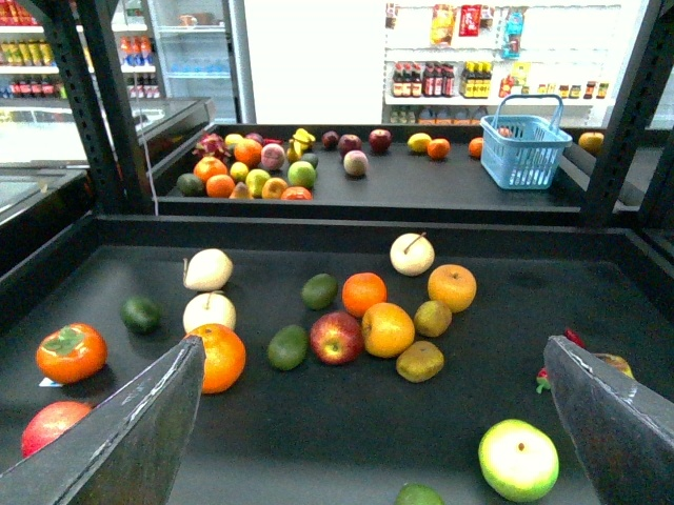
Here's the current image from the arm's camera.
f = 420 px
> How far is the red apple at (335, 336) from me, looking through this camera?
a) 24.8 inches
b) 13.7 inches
a
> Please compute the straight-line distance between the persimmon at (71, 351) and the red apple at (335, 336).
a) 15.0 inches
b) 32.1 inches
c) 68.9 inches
a
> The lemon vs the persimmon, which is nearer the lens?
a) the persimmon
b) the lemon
a
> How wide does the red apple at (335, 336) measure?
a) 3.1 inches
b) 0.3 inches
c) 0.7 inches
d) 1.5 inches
a
